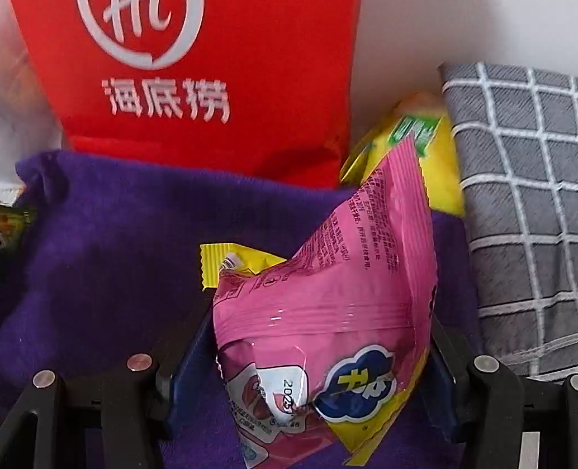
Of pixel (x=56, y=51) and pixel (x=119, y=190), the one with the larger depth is pixel (x=119, y=190).
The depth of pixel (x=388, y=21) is 22 centimeters.
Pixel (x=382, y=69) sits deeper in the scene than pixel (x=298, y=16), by 12 centimeters.
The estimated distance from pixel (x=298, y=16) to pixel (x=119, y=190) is 18 centimeters.
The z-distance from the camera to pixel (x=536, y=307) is 15 centimeters.
